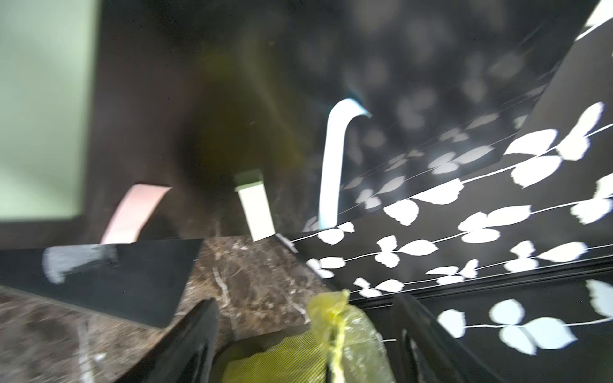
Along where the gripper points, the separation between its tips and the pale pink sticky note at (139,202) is 6.8 centimeters.
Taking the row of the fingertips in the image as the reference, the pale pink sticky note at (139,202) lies above it.
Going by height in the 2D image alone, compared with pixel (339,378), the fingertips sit higher.
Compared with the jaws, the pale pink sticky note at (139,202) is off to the left.
